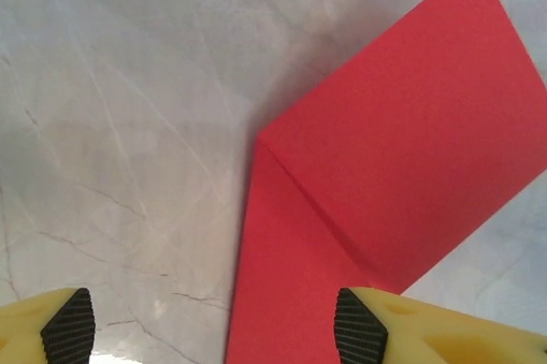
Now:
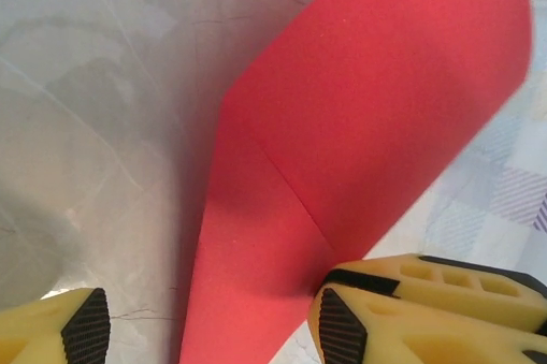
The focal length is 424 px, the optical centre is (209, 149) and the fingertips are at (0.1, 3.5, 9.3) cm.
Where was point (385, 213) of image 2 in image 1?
[418, 252]
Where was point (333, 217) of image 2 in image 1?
[365, 245]
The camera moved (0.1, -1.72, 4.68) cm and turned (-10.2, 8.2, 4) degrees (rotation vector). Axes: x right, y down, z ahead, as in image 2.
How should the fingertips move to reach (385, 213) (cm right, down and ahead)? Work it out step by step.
In image 1: (418, 252)
Lens distortion: small
Corrected for the turn = (418, 252) rotated by (10.2, -8.2, -4) degrees = (347, 159)
Disparity in y = 159 - 213 = -54 px
Pixels from centre = 159 - 149 = 10 px
Depth = (focal length * move down - pixels from centre * move ahead) / disparity = (424 * (-1.72) - 10 * 4.68) / (-54) = (-729.28 - 46.8) / (-54) = -776.08 / (-54) = 14.4 cm
Right of the camera = (x - centre x) * depth / focal length = (385 - 209) * 14.4 / 424 = 6.0 cm
Down from the camera = (y - centre y) * depth / focal length = (213 - 149) * 14.4 / 424 = 2.2 cm
From the fingertips = (right, down, depth) - fingertips = (6.0, 2.2, 14.4) - (0.1, 3.5, 9.3) = (5.9, -1.3, 5.1) cm
Between the fingers? no
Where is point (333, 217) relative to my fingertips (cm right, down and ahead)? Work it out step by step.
In image 1: (365, 245)
Lens distortion: small
Corrected for the turn = (365, 245) rotated by (10.2, -8.2, -4) degrees = (300, 157)
Disparity in y = 157 - 217 = -60 px
Pixels from centre = 157 - 149 = 8 px
Depth = (focal length * move down - pixels from centre * move ahead) / disparity = (424 * (-1.72) - 8 * 4.68) / (-60) = (-729.28 - 37.44) / (-60) = -766.72 / (-60) = 12.8 cm
Right of the camera = (x - centre x) * depth / focal length = (333 - 209) * 12.8 / 424 = 3.7 cm
Down from the camera = (y - centre y) * depth / focal length = (217 - 149) * 12.8 / 424 = 2.1 cm
From the fingertips = (right, down, depth) - fingertips = (3.7, 2.1, 12.8) - (0.1, 3.5, 9.3) = (3.6, -1.4, 3.5) cm
Between the fingers? no
